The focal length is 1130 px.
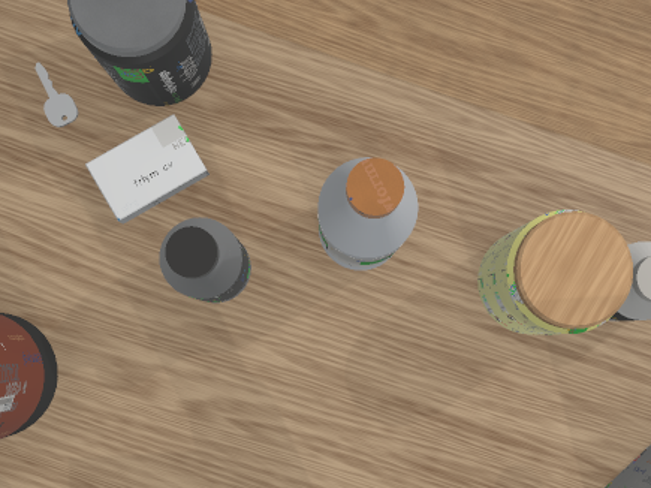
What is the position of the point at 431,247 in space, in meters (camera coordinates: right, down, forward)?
(0.077, 0.003, 0.813)

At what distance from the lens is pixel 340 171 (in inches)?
26.23

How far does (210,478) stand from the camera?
799mm

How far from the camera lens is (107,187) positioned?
79.3 cm

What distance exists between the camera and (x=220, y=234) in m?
0.692

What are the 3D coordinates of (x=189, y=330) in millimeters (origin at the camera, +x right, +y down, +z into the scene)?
(-97, 61, 807)

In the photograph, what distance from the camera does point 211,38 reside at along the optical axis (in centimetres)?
82.4

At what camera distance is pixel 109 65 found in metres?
0.705

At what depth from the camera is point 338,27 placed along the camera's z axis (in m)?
1.614

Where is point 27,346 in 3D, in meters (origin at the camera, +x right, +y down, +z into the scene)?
(-0.193, 0.067, 0.742)

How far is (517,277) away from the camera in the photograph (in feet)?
2.166

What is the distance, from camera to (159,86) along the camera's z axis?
0.754 metres
